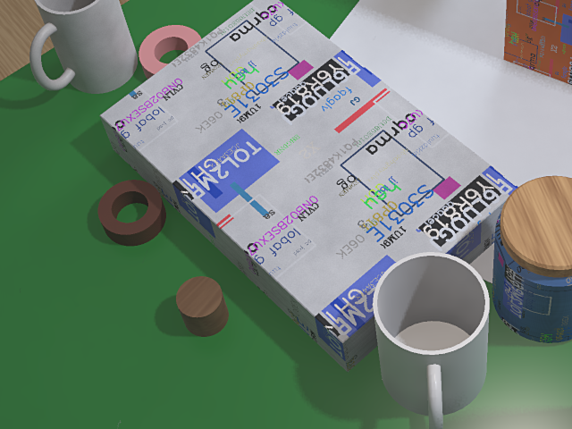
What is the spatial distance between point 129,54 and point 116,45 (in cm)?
2.8

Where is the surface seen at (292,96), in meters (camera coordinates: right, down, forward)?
(0.006, -0.100, 1.075)

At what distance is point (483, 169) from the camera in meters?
1.014

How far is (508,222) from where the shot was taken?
910 mm

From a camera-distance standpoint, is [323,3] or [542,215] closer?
[542,215]

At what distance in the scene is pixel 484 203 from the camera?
99.7 centimetres

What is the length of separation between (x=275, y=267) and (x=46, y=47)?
149.1 cm

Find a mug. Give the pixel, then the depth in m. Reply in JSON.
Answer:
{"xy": [432, 320], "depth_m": 1.001}

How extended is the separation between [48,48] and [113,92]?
1244 millimetres

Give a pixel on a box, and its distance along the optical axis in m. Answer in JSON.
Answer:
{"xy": [305, 169], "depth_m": 1.034}

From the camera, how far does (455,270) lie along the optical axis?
922 millimetres

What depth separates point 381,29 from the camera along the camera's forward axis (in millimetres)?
1171

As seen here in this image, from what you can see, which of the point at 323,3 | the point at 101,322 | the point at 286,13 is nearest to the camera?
the point at 101,322

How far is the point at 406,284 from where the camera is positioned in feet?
3.095

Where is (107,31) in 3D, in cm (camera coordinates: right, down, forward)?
(-15.7, -16.1, 111.2)

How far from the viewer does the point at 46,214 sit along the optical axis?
1.105m

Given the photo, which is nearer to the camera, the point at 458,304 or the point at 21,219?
the point at 458,304

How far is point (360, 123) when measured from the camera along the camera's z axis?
1.052 m

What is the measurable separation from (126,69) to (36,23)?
4.270ft
